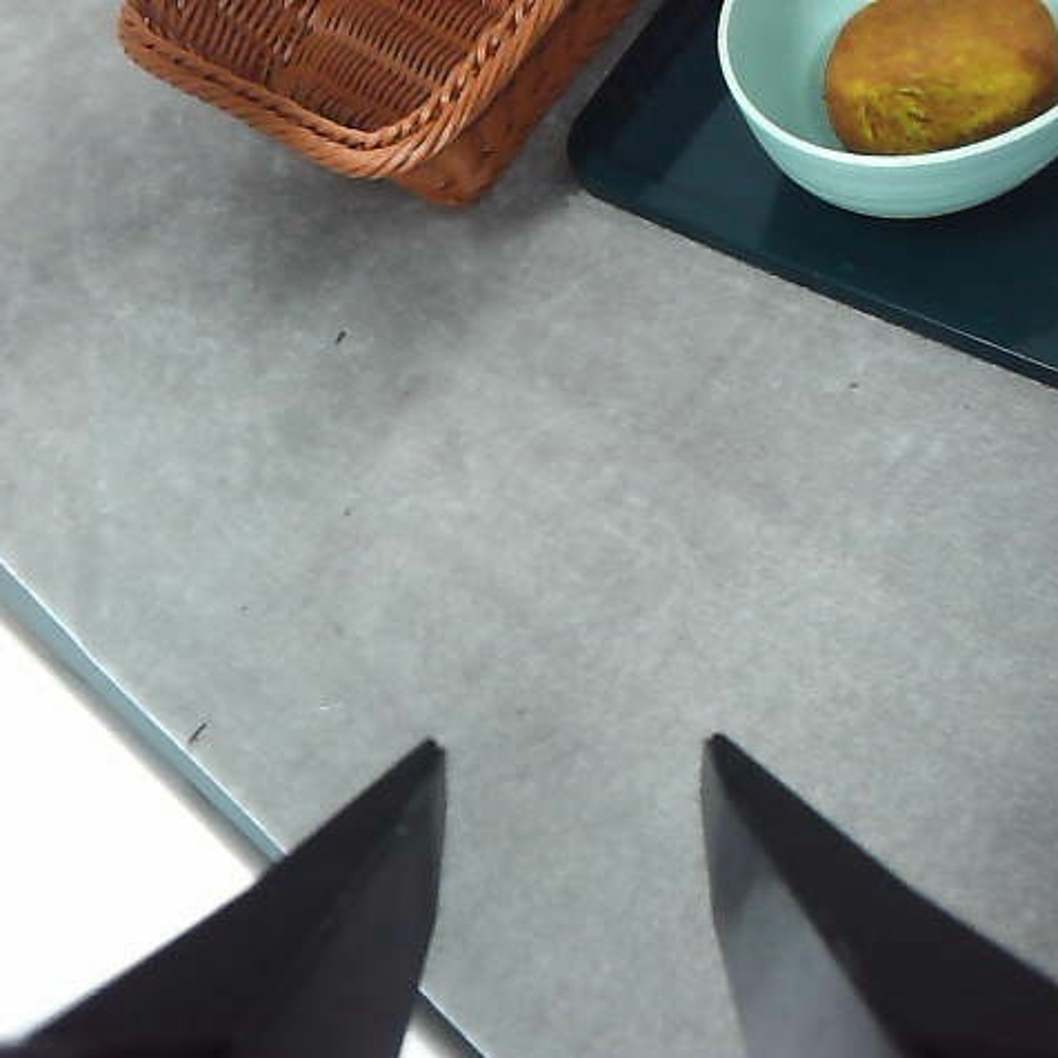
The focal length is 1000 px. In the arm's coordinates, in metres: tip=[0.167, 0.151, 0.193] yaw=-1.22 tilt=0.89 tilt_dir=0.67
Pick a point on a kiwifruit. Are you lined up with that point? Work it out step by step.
Kiwifruit: at (943, 72)
Going straight down, the gripper lands at: (793, 912)
Gap right in the image ≈ 0.072 m
Gap up in the image ≈ 0.228 m
Image right, in the arm's axes = (cos(yaw), sin(yaw)) = (cos(-1.22), sin(-1.22)) = (0.344, -0.939)
Image up, in the arm's axes = (-sin(yaw), cos(yaw)) = (0.939, 0.344)
Move = gap right · image right + gap up · image up = 0.072 · (0.344, -0.939) + 0.228 · (0.939, 0.344) = (0.239, 0.011) m
Target = tip + move = (0.167, 0.151) + (0.239, 0.011) = (0.406, 0.162) m
Distance to move = √(0.239² + 0.011²) = 0.239 m
Lined up (within 0.02 m)? 0.239 ≥ 0.02, so no
